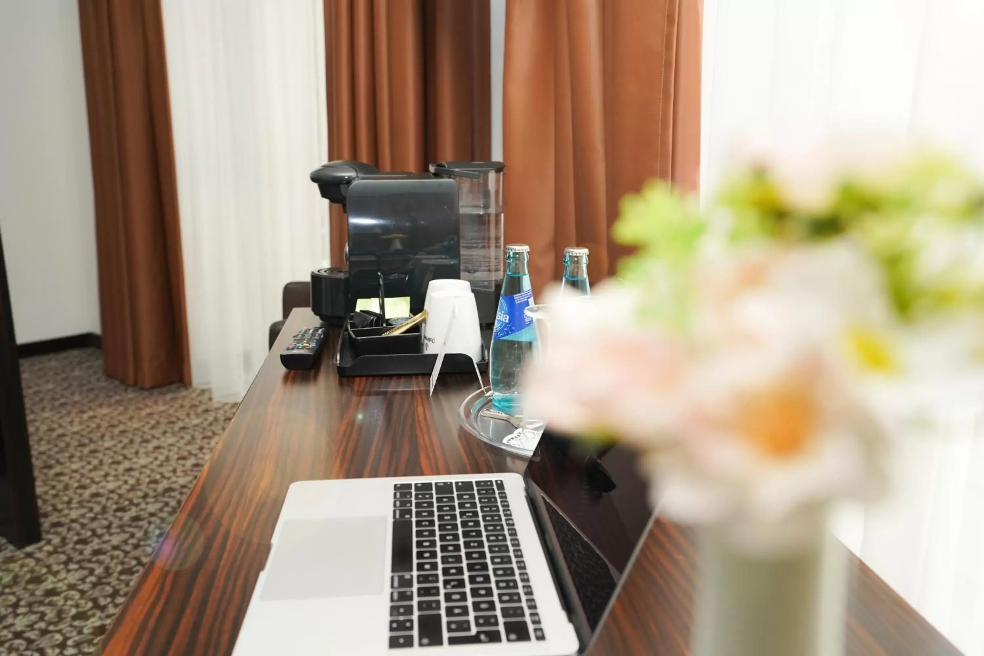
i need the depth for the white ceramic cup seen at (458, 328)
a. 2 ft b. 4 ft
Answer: b
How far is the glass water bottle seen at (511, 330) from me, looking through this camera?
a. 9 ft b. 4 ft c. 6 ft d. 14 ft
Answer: b
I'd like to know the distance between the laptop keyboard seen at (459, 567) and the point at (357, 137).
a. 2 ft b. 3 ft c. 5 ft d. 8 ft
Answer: c
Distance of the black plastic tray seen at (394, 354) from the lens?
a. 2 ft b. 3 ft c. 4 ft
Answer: c
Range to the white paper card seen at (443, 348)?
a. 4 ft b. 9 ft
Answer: a
